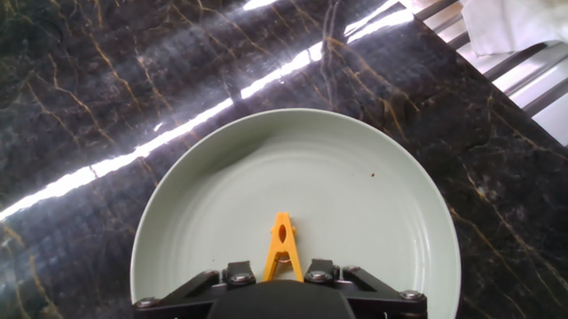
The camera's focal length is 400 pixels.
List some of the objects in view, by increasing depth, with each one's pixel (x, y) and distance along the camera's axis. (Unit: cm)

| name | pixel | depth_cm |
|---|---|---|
| yellow clothespin | [282, 244] | 26.0 |
| pale green plate | [352, 195] | 28.0 |
| white cloth | [494, 27] | 33.5 |

